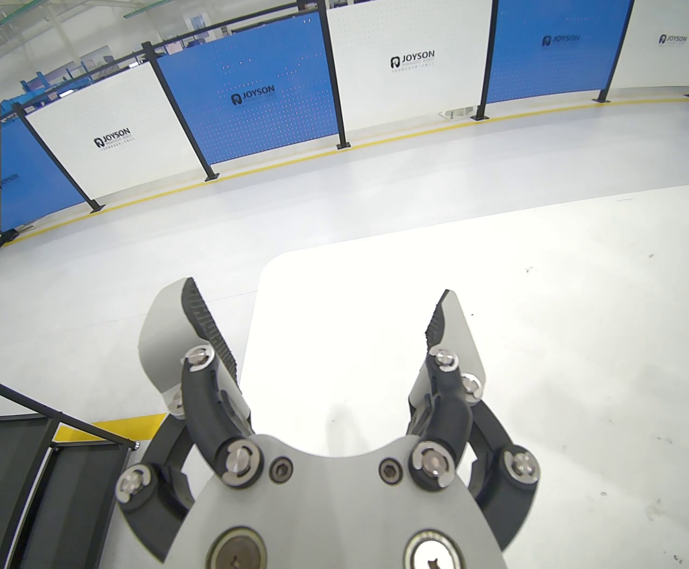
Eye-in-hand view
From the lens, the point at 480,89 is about 2.29 meters away.
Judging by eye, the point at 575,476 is 0.19 meters from the camera.
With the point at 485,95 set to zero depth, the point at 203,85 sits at -0.32 meters.
